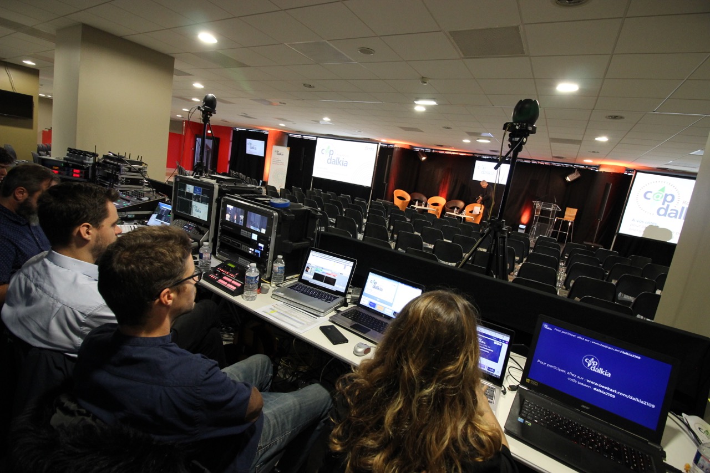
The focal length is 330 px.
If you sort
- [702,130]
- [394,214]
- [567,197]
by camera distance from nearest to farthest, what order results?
[702,130]
[394,214]
[567,197]

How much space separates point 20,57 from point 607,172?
1572cm

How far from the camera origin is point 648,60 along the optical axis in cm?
277

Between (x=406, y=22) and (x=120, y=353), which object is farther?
(x=406, y=22)

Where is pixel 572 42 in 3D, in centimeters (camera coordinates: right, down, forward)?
(177, -158, 265)

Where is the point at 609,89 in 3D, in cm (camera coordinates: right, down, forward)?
(277, -160, 355)

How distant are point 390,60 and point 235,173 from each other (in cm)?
326

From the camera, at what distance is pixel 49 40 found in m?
5.38

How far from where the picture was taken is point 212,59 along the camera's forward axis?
16.2ft

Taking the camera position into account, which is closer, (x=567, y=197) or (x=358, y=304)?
(x=358, y=304)

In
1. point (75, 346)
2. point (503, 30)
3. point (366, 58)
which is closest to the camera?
point (75, 346)

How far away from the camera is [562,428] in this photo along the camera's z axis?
135 cm

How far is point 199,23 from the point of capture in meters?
3.58

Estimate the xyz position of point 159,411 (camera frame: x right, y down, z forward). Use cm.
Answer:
(-53, 48, 89)

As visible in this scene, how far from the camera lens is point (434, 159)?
13555mm

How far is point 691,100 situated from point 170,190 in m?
6.00

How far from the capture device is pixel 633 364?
1377 millimetres

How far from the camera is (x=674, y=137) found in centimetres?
521

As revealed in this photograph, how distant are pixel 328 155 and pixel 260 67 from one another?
9.15 meters

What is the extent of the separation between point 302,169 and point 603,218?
12.0m

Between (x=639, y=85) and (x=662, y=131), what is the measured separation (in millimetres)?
2449

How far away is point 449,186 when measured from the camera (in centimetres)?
1339

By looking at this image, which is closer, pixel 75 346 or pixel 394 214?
pixel 75 346
